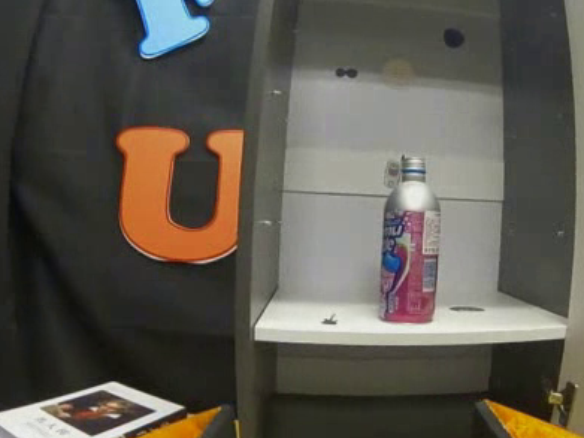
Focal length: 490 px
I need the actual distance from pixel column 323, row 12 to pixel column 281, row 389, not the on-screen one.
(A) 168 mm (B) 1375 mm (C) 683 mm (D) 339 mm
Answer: (C)
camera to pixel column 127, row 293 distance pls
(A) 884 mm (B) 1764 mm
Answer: (A)
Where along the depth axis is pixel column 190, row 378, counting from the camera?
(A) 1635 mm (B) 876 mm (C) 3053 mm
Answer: (B)
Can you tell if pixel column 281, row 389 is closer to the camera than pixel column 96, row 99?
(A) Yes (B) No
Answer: (A)
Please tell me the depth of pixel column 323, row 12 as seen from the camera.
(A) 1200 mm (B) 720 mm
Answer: (B)
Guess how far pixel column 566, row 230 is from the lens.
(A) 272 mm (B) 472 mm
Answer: (B)
